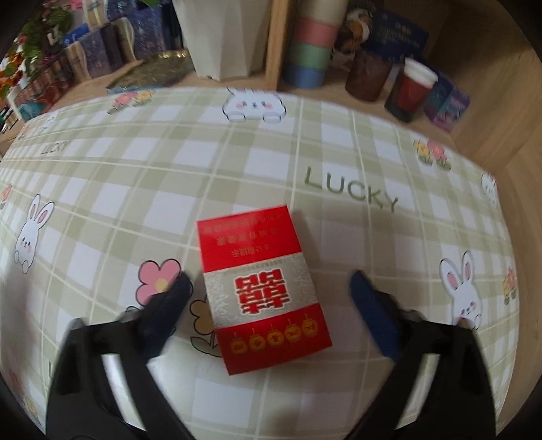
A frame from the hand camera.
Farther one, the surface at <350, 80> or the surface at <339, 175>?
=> surface at <350, 80>
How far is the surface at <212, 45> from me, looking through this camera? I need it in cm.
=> 22.6
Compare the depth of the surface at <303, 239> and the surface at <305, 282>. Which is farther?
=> surface at <303, 239>
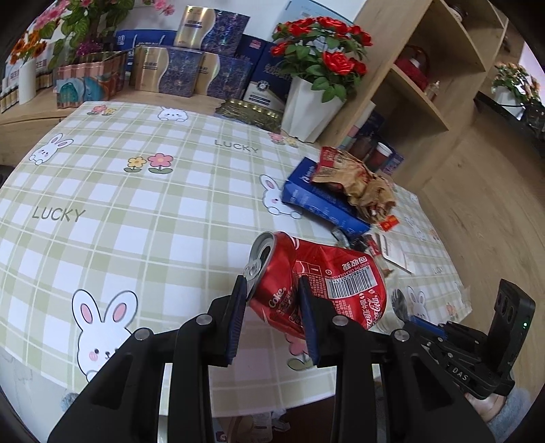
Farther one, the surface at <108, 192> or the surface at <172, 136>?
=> surface at <172, 136>
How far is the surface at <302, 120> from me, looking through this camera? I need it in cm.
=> 56.1
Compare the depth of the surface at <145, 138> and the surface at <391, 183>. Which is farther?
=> surface at <391, 183>
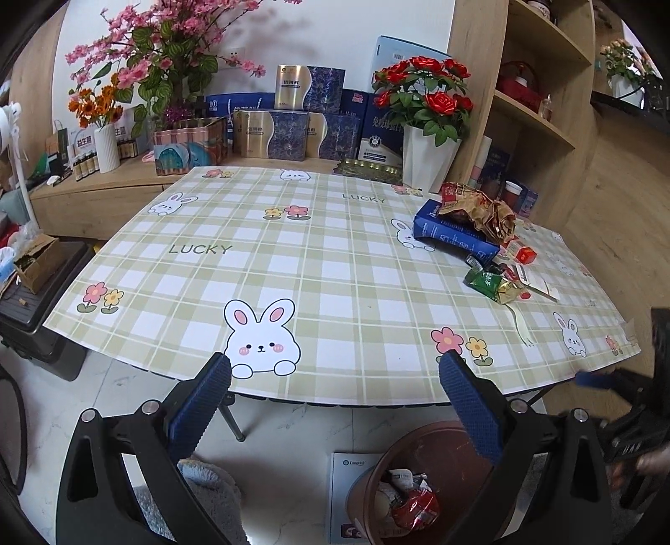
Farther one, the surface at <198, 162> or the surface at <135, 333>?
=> surface at <198, 162>
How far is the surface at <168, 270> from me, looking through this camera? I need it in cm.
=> 27.9
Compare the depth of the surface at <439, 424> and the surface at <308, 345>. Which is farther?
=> surface at <439, 424>
